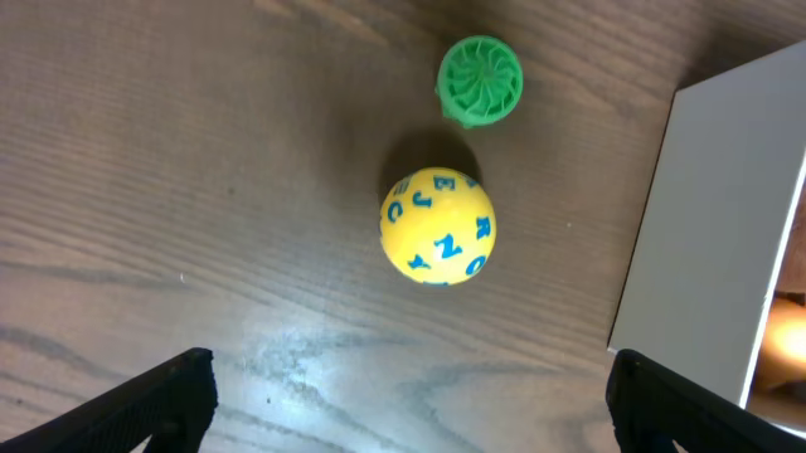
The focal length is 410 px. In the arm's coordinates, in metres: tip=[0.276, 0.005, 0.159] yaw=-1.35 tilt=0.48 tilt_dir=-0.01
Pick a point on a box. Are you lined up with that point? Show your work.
Box: at (728, 171)
Going straight down, the gripper lands at: (373, 280)
Offset right in the image ≈ 0.188 m
Offset up in the image ≈ 0.066 m
Image right, in the arm's axes = (cos(yaw), sin(yaw)) = (cos(-1.35), sin(-1.35)) = (0.219, -0.976)
Image up, in the arm's axes = (-sin(yaw), cos(yaw)) = (0.976, 0.219)
Move = offset right · image right + offset up · image up = 0.188 · (0.219, -0.976) + 0.066 · (0.976, 0.219) = (0.106, -0.169) m
Goal = tip + move = (0.276, 0.005) + (0.106, -0.169) = (0.382, -0.164) m
Length of the move = √(0.106² + (-0.169)²) = 0.199 m
Lined up (within 0.02 m)? 0.199 ≥ 0.02, so no
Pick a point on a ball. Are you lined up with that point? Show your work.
Ball: at (437, 215)
Going straight down, the gripper lands at: (373, 280)
Offset right in the image ≈ 0.029 m
Offset up in the image ≈ 0.041 m
Image right, in the arm's axes = (cos(yaw), sin(yaw)) = (cos(-1.35), sin(-1.35)) = (0.219, -0.976)
Image up, in the arm's axes = (-sin(yaw), cos(yaw)) = (0.976, 0.219)
Move = offset right · image right + offset up · image up = 0.029 · (0.219, -0.976) + 0.041 · (0.976, 0.219) = (0.046, -0.019) m
Goal = tip + move = (0.276, 0.005) + (0.046, -0.019) = (0.322, -0.014) m
Length of the move = √(0.046² + (-0.019)²) = 0.050 m
Lined up (within 0.02 m)? 0.050 ≥ 0.02, so no
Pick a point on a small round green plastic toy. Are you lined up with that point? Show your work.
Small round green plastic toy: at (480, 79)
Going straight down, the gripper lands at: (373, 280)
Offset right in the image ≈ 0.061 m
Offset up in the image ≈ 0.123 m
Image right, in the arm's axes = (cos(yaw), sin(yaw)) = (cos(-1.35), sin(-1.35)) = (0.219, -0.976)
Image up, in the arm's axes = (-sin(yaw), cos(yaw)) = (0.976, 0.219)
Move = offset right · image right + offset up · image up = 0.061 · (0.219, -0.976) + 0.123 · (0.976, 0.219) = (0.133, -0.033) m
Goal = tip + move = (0.276, 0.005) + (0.133, -0.033) = (0.409, -0.028) m
Length of the move = √(0.133² + (-0.033)²) = 0.137 m
Lined up (within 0.02 m)? 0.137 ≥ 0.02, so no
